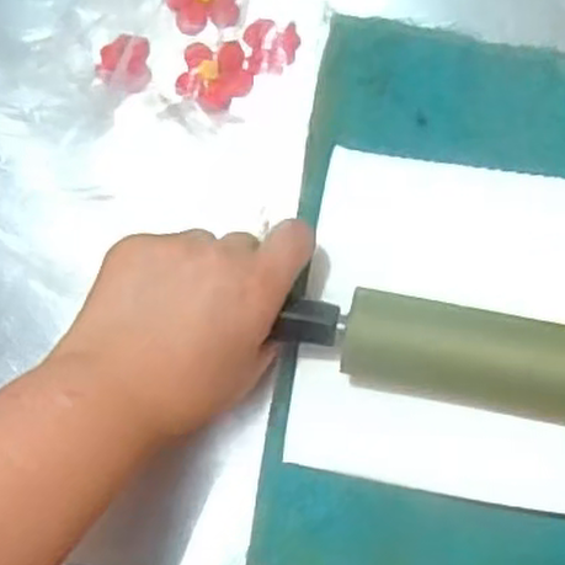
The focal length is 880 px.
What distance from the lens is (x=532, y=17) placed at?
17.46 inches

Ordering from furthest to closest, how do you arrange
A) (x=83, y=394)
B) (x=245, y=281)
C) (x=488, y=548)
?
1. (x=488, y=548)
2. (x=245, y=281)
3. (x=83, y=394)

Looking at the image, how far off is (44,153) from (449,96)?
20.8 centimetres

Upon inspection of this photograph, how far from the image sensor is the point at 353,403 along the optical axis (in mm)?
436

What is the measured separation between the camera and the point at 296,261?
38.8 cm

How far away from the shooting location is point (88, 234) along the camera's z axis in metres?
0.457

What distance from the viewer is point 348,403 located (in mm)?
435

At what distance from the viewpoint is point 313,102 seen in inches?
17.87

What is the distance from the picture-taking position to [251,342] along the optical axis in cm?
37.2

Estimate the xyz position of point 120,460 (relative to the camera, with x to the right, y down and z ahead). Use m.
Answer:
(-0.062, 0.068, 0.334)

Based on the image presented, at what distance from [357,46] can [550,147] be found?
108 millimetres

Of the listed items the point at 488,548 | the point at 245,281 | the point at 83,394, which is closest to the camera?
the point at 83,394

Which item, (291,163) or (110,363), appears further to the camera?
(291,163)

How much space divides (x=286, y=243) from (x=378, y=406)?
4.15 inches

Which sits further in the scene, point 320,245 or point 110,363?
point 320,245

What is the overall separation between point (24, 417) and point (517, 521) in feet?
0.787

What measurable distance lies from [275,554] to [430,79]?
0.248 metres

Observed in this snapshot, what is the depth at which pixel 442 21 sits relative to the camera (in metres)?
0.450

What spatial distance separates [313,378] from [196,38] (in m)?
0.184

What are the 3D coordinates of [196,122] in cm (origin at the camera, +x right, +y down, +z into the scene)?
(-4.3, -8.0, 43.9)

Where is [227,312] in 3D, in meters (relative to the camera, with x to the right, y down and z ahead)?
(-0.023, 0.012, 0.364)

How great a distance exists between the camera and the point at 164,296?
36.4cm

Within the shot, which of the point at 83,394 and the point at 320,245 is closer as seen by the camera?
the point at 83,394
